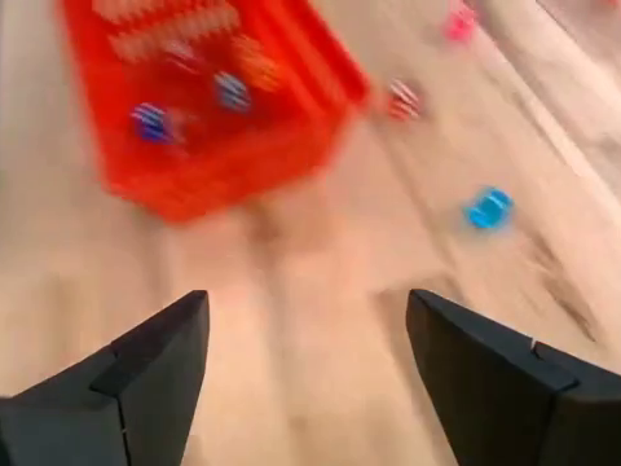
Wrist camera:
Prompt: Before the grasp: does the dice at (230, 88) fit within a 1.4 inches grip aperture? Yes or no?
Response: yes

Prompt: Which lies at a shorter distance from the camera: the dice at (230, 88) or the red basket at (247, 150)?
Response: The red basket sits closer.

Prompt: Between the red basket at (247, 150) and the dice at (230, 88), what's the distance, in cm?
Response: That's roughly 9.3 centimeters.

